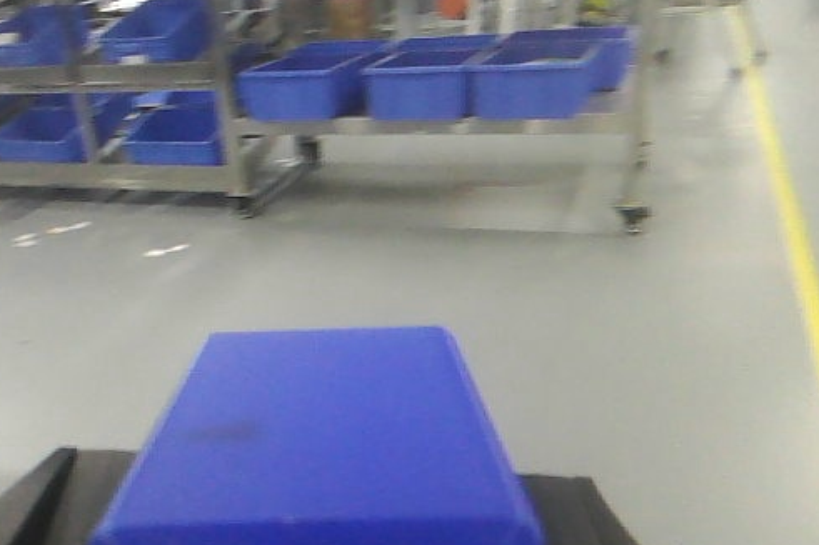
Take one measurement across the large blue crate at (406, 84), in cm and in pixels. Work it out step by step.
True size ≈ 32.5 cm
Opposite edges: (367, 84), (467, 84)
Size in the image = 467 - 367 = 100 px
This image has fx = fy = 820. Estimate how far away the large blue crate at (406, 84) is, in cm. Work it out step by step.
Depth = focal length · true size / size in the image = 820 · 32.5 / 100 = 266.5 cm
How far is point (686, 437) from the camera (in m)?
1.735
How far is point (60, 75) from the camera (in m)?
3.292
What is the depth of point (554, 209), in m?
2.899
